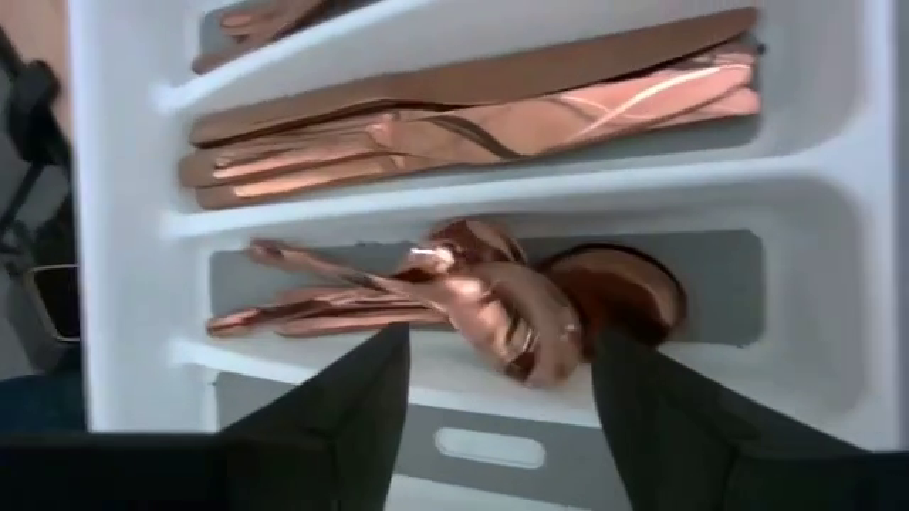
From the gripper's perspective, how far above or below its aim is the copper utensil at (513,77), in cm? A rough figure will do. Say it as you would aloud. Up by six centimetres.
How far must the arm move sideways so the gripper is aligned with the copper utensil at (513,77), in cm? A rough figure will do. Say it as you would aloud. Right by one centimetre.
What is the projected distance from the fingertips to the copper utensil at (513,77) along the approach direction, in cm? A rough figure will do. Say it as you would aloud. Seven centimetres.
